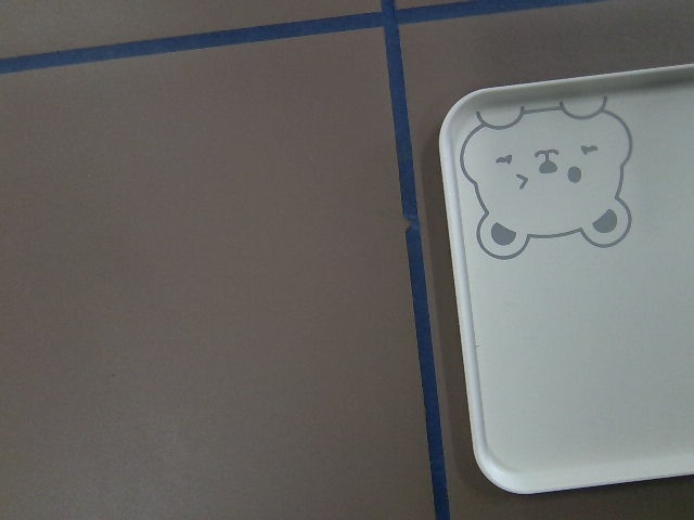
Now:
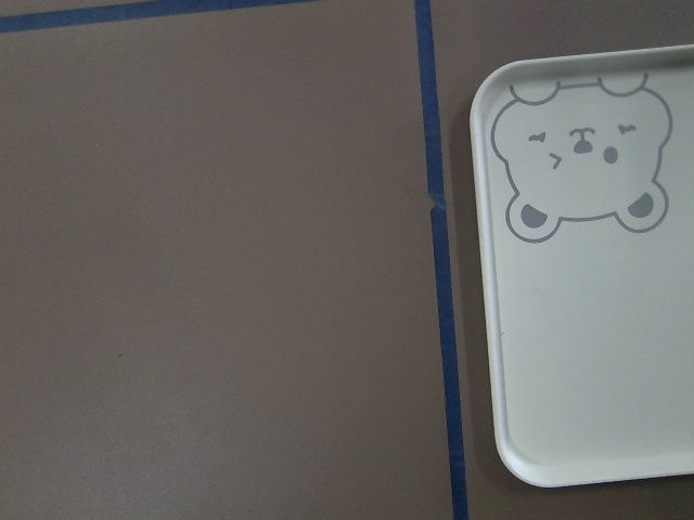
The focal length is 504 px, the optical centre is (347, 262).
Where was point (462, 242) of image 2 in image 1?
[436, 259]
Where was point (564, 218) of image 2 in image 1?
[532, 235]
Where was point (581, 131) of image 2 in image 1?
[546, 152]
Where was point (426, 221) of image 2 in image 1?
[402, 241]
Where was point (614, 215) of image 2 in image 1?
[580, 231]
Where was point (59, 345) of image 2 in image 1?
[55, 366]
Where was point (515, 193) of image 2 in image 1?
[485, 212]
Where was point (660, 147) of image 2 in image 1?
[622, 166]
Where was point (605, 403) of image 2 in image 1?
[578, 411]
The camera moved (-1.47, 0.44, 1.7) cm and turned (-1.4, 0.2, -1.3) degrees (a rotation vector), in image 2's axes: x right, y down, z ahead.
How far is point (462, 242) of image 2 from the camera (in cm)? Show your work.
Same point in image 1: (436, 259)
Lens distortion: small
Without the rotation = (436, 259) rotated by (1.4, -0.2, 1.3) degrees = (434, 249)
Shift in x = 434 − 462 = -28 px
Pixels from centre = 434 − 347 = 87 px
Depth = (focal length × move right − pixels from centre × move ahead) / shift = (504 × (-1.47) − 87 × 1.7) / (-28) = (-740.88 − 147.9) / (-28) = -888.78 / (-28) = 31.7 cm
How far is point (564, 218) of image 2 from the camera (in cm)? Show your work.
Same point in image 1: (532, 235)
Lens distortion: small
Without the rotation = (532, 235) rotated by (1.4, -0.2, 1.3) degrees = (531, 227)
Shift in x = 531 − 564 = -33 px
Pixels from centre = 531 − 347 = 184 px
Depth = (focal length × move right − pixels from centre × move ahead) / shift = (504 × (-1.47) − 184 × 1.7) / (-33) = (-740.88 − 312.8) / (-33) = -1053.68 / (-33) = 31.9 cm
